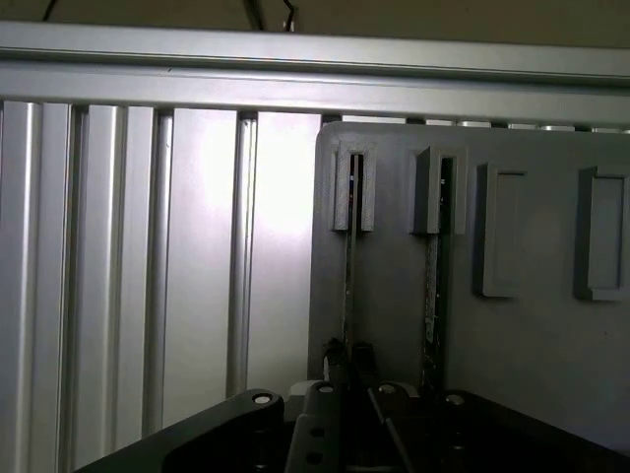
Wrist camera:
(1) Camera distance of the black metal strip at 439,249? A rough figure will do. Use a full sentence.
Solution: The estimated depth of the black metal strip at 439,249 from the camera is 17 cm.
